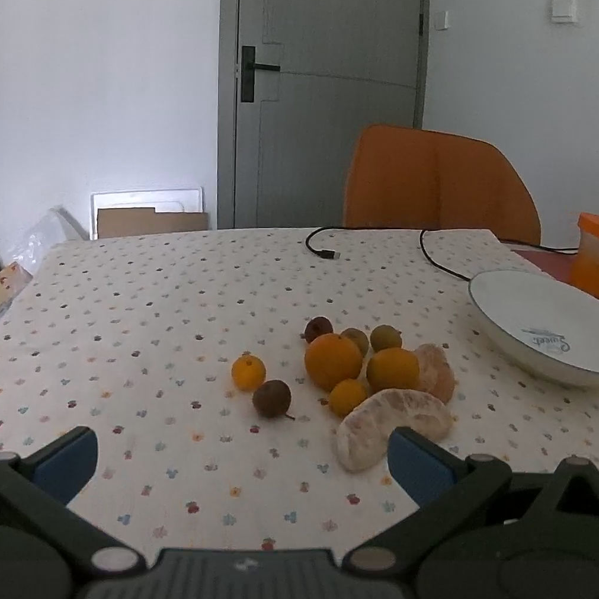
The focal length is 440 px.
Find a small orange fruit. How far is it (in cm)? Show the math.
Location: (247, 372)
Endpoints: (248, 354), (248, 391)
Span in pixels = 391 - 354 = 37 px
Real span ≈ 2.6 cm
Distance = focal length × real span / span in pixels = 440 × 2.6 / 37 = 30.9 cm
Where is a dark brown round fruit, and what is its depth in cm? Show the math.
Location: (274, 396)
Endpoints: (252, 399), (291, 399)
Span in pixels = 291 - 252 = 39 px
Real span ≈ 2.5 cm
Distance = focal length × real span / span in pixels = 440 × 2.5 / 39 = 28.2 cm
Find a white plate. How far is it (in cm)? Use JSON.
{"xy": [563, 335], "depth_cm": 38.6}
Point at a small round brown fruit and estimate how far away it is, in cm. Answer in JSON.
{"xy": [356, 335], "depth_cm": 34.3}
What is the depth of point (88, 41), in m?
1.365
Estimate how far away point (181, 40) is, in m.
1.428
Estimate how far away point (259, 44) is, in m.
1.466
